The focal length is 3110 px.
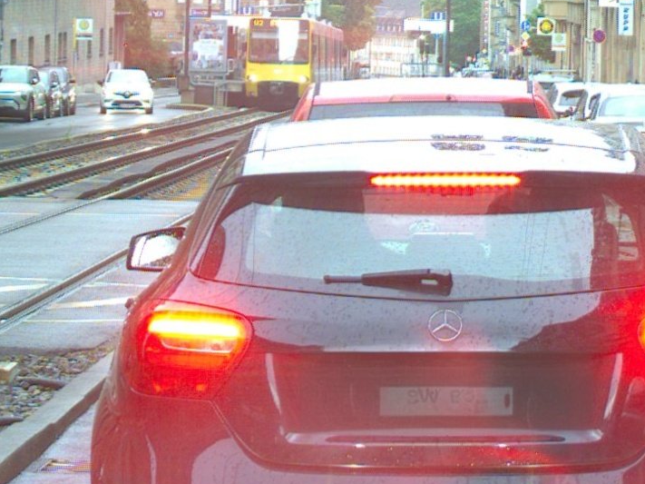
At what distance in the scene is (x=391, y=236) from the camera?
7.49 meters

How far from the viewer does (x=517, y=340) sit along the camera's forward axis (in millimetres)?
7408

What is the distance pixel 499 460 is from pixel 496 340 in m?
0.29

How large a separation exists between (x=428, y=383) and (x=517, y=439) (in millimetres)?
250

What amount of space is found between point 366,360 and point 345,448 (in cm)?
21

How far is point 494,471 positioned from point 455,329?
0.35m

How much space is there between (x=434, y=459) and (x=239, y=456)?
0.47 meters

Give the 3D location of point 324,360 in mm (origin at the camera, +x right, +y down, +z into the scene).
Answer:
(4, 281, 7436)

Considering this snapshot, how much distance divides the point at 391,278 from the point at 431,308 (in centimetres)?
17

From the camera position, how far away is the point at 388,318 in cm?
743

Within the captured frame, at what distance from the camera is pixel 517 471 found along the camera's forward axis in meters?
7.42

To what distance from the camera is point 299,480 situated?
7.47m

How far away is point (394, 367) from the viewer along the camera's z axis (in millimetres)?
7419

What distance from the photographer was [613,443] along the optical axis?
7401mm

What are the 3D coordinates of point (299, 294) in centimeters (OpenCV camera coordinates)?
(-5, 13, 745)

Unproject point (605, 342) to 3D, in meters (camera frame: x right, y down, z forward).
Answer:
(0.67, 0.24, 7.40)

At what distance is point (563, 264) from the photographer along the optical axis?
24.2ft

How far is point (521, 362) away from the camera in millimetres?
7405
